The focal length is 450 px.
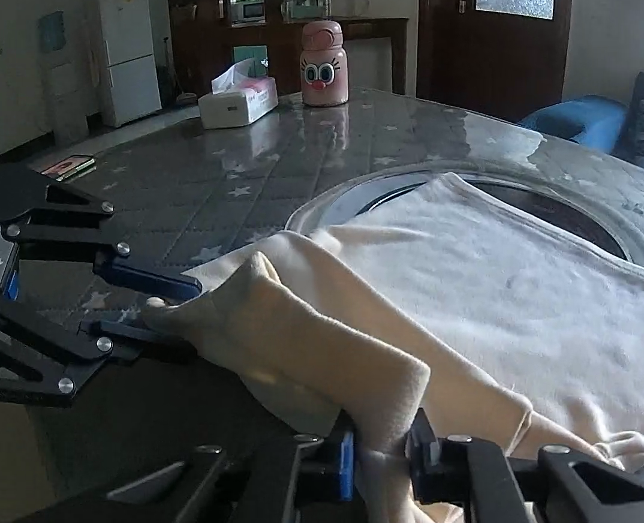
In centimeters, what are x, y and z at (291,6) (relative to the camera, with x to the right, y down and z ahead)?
(-23.1, -154.6, 238.3)

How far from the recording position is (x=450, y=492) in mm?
86

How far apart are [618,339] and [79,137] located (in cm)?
452.8

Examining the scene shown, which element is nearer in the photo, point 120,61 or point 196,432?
point 196,432

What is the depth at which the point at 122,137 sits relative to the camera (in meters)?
3.46

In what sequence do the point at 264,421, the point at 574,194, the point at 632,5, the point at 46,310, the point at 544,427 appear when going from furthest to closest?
the point at 632,5 > the point at 574,194 > the point at 46,310 > the point at 264,421 > the point at 544,427

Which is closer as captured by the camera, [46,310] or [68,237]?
[68,237]

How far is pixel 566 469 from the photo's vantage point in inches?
2.77

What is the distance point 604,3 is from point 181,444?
2161 millimetres

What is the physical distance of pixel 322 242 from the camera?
0.32 meters

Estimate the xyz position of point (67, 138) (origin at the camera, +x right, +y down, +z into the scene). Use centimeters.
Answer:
(-247.1, -122.4, 368.4)

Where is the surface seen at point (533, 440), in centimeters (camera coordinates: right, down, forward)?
(8.5, 7.2, 15.7)

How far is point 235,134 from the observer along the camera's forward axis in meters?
0.63

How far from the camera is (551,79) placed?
188.9 cm

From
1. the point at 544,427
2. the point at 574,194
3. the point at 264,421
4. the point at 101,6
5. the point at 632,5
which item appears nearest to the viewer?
the point at 544,427

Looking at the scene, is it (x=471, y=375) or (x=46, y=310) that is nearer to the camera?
(x=471, y=375)

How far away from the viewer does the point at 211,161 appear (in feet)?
1.77

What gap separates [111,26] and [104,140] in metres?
1.05

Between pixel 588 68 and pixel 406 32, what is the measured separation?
1.05 m

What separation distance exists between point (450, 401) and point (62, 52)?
4548 mm

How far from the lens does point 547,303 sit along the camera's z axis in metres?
0.26

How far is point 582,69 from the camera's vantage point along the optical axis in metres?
1.64

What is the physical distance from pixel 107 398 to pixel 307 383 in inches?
5.51
